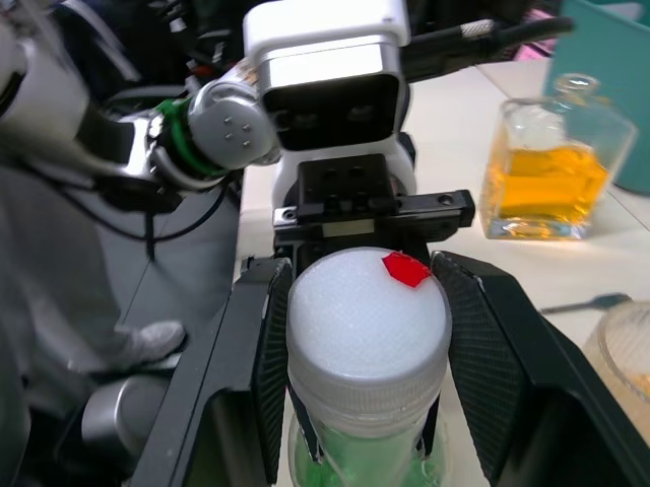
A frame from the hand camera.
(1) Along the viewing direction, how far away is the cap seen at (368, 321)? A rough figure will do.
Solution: roughly 85 mm
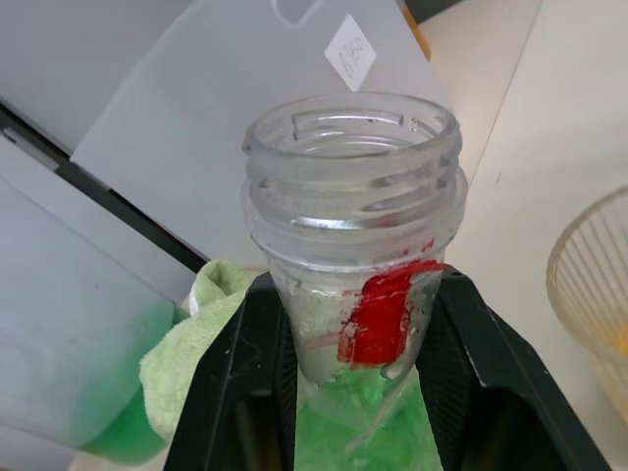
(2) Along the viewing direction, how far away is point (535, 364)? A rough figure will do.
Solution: roughly 61 mm
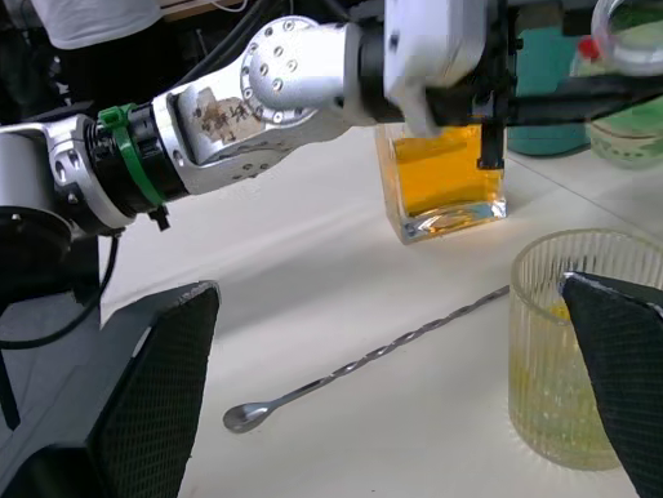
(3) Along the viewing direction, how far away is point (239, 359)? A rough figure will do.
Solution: roughly 328 mm
